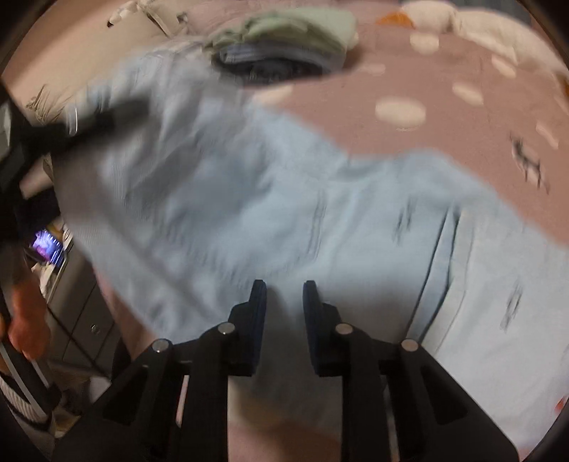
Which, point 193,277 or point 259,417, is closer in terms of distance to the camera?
point 259,417

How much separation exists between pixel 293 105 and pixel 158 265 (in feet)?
0.866

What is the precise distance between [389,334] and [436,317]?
1.28 inches

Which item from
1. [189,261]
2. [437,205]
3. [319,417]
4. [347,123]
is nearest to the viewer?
[319,417]

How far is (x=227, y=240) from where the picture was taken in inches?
6.20

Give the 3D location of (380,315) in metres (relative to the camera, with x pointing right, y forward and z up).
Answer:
(0.056, 0.113, -0.049)

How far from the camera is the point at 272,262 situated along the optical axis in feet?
0.465

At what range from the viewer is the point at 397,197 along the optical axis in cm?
14.1

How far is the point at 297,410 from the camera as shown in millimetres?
96

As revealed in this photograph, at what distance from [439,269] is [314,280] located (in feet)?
0.275

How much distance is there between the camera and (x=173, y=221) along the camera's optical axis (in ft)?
0.558

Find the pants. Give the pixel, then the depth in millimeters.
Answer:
(248, 199), 166 millimeters

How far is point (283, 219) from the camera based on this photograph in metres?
0.151

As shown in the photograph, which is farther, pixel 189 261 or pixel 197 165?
pixel 197 165

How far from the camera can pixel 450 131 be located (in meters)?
0.185

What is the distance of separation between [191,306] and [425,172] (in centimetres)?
19.7

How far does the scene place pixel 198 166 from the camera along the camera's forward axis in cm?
18.5

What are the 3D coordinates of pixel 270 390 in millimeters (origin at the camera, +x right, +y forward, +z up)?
(-9, 104, -94)
